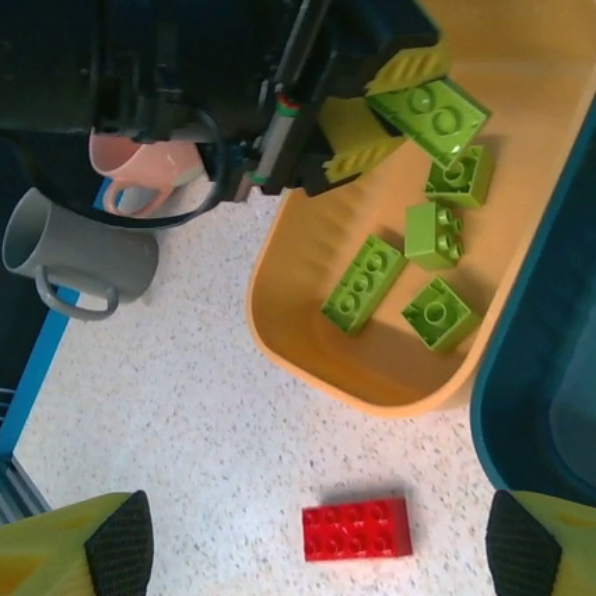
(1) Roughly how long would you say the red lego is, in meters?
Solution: 0.065 m.
